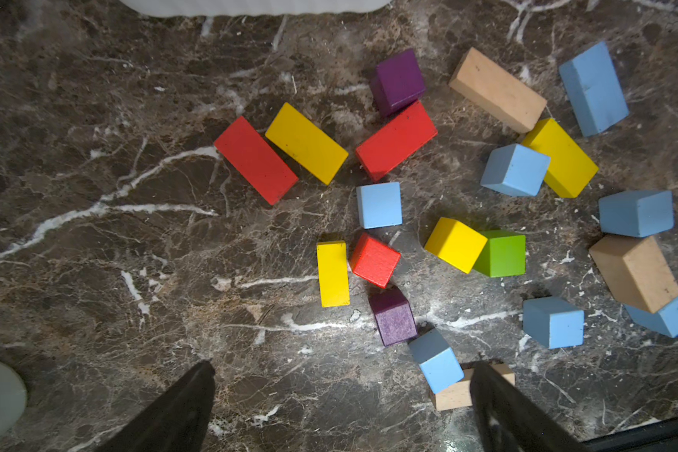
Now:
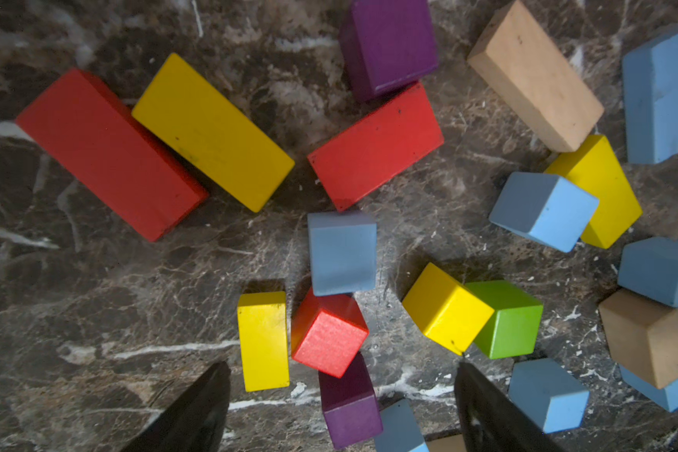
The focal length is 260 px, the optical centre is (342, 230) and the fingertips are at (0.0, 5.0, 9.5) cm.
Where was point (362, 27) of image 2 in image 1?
[382, 75]
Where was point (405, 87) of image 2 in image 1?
[410, 104]
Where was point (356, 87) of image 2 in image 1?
[381, 109]
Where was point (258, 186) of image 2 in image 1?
[328, 167]
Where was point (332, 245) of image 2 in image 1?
[373, 198]
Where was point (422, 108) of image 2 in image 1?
[421, 114]
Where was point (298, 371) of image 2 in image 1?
[355, 300]
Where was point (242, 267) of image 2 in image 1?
[317, 224]
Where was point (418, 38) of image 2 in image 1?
[413, 76]
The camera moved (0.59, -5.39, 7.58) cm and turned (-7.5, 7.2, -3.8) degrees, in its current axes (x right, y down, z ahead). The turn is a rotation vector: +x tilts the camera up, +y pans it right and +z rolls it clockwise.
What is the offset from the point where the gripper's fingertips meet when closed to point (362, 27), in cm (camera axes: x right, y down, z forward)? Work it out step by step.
In image 1: (382, 75)
Lens distortion: small
Without the rotation = (382, 75) rotated by (7.5, -7.2, 3.8) degrees = (363, 30)
Shift in y = 30 − 27 = 3 px, too small to triangulate
Depth by eye ≈ 9.4 cm
Right of the camera ≈ 0.7 cm
Down from the camera ≈ -6.9 cm
Offset = (right, down, depth) − fingertips = (0.7, -6.9, 9.4) − (0.0, 5.0, 9.5) = (0.7, -11.9, -0.1) cm
Is that point where the fingertips would close? no
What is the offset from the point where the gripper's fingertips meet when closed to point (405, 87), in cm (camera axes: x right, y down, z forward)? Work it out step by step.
In image 1: (410, 104)
Lens distortion: small, but non-square pixels can throw off triangulation
Depth by eye ≈ 11.8 cm
Right of the camera ≈ 2.9 cm
Down from the camera ≈ -6.1 cm
Offset = (right, down, depth) − fingertips = (2.9, -6.1, 11.8) − (0.0, 5.0, 9.5) = (2.9, -11.1, 2.3) cm
Is that point where the fingertips would close? no
